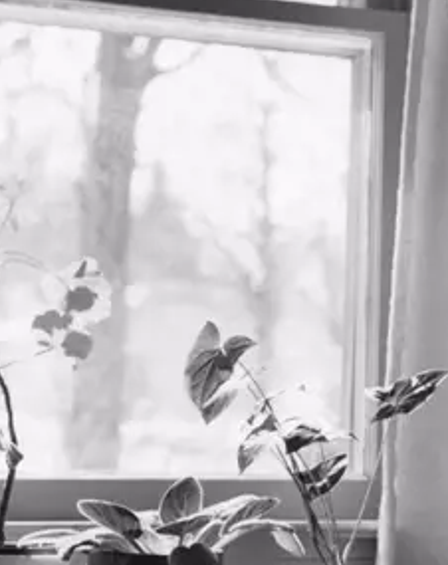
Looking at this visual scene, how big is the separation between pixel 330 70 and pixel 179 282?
15.9 inches

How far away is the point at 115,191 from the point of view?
244 cm

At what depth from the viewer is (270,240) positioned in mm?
2503

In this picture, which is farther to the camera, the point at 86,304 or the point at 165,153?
the point at 165,153

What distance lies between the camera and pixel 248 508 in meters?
1.96

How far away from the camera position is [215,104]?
8.16 ft

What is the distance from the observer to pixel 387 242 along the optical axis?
2.49 m

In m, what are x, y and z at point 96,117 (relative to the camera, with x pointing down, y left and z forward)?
(-0.24, 0.18, 2.43)

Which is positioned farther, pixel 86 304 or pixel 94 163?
pixel 94 163

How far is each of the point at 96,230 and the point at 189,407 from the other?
0.29 meters

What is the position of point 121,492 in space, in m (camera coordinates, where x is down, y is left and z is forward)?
(0.29, 0.14, 2.32)

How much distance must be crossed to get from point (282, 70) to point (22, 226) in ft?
1.52

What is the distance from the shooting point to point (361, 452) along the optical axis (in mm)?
2483

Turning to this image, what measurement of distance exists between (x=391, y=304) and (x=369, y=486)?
26cm

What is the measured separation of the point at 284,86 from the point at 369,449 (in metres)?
0.56

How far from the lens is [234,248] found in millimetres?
2487

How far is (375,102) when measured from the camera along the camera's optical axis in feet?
8.32

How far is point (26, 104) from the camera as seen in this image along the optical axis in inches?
94.6

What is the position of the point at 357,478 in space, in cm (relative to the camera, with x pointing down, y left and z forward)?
(29, -20, 246)

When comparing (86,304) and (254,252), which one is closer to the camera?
(86,304)

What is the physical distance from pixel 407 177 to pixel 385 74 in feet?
0.78
